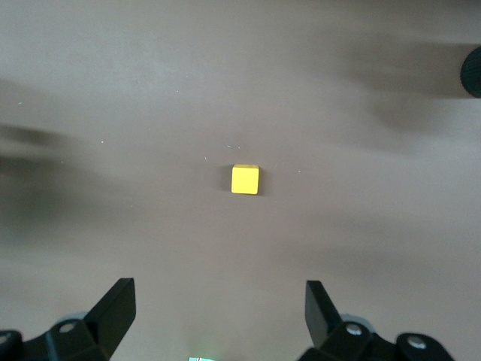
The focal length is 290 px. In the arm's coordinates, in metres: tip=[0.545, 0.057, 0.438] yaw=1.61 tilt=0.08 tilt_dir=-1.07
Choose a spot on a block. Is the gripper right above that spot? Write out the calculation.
Block: at (245, 178)
Where the gripper would land: (249, 181)
Error right in the image ≈ -0.008 m
Error up in the image ≈ 0.006 m
Image right, in the arm's axes = (cos(yaw), sin(yaw)) = (cos(1.61), sin(1.61)) = (-0.039, 0.999)
Image up, in the arm's axes = (-sin(yaw), cos(yaw)) = (-0.999, -0.039)
Move = error right * image right + error up * image up = -0.008 * (-0.039, 0.999) + 0.006 * (-0.999, -0.039) = (-0.006, -0.008) m
New position = tip + move = (0.545, 0.057) + (-0.006, -0.008) = (0.539, 0.049) m
Length of the move = sqrt((-0.006)^2 + (-0.008)^2) = 0.010 m
Lined up (within 0.02 m)? 0.010 < 0.02, so yes
